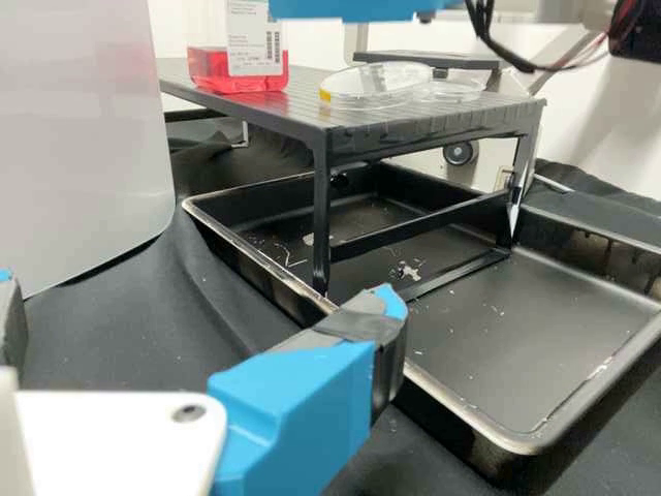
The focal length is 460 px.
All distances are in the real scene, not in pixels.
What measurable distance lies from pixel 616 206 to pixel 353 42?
425 millimetres

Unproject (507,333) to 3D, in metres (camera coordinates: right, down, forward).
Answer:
(0.138, 0.064, 0.358)

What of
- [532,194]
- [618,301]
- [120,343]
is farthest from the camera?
[532,194]

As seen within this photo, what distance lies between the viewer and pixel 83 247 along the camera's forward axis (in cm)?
40.1

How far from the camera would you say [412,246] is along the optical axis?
1.618 feet

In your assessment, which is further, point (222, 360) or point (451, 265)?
point (451, 265)

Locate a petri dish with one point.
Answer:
[373,85]

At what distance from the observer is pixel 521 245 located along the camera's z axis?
0.482m

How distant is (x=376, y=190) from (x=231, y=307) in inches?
13.13

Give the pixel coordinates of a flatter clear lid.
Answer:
(451,87)

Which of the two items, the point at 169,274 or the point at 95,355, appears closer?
the point at 95,355

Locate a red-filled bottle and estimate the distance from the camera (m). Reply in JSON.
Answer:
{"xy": [237, 69], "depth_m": 0.389}

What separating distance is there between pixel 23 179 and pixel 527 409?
386 millimetres

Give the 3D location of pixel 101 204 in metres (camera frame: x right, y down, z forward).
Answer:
(-0.197, -0.040, 0.406)

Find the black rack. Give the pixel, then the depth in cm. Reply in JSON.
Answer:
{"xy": [433, 121], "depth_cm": 32.1}

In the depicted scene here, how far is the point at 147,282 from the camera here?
40.0 cm

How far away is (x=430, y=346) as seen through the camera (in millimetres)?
341

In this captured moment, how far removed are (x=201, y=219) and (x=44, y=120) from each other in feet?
0.472

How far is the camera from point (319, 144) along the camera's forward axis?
27.9 centimetres

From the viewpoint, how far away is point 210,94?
390mm

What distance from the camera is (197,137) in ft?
2.927
